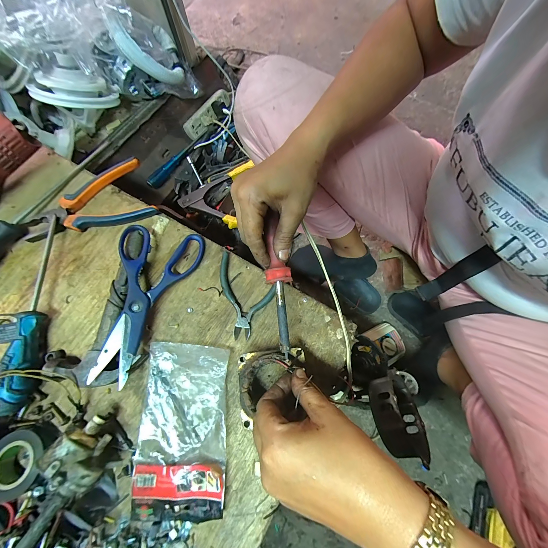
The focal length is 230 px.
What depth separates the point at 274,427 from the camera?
173 millimetres

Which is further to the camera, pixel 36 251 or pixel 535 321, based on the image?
pixel 36 251

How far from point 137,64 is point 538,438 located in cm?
88.5

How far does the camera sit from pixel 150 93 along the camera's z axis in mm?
588

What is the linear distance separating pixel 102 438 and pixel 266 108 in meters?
0.41

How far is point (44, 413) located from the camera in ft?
0.90

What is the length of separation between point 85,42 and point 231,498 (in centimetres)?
80.8

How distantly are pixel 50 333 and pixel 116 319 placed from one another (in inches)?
3.85

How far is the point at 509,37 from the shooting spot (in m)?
0.17

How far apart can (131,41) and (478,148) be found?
67.6 centimetres

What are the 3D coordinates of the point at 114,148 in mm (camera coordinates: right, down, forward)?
(-384, -303, 565)

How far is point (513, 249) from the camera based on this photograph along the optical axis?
20.6cm

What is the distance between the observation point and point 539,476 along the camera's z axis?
19.9 centimetres

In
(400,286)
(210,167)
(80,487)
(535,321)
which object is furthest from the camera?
(210,167)

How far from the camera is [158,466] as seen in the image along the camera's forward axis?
0.26m

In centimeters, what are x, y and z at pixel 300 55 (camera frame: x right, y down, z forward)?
(10.9, -90.7, 97.5)

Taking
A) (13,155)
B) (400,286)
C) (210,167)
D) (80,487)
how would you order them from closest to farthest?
(80,487)
(13,155)
(400,286)
(210,167)

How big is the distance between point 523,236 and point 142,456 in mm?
430

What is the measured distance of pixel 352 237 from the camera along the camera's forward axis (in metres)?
0.49

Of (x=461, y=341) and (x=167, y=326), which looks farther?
(x=461, y=341)

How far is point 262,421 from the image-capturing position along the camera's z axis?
0.600 feet

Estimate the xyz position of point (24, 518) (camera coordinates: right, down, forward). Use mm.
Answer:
(-258, 253, 242)

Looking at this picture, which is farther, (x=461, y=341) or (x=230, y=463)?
(x=461, y=341)
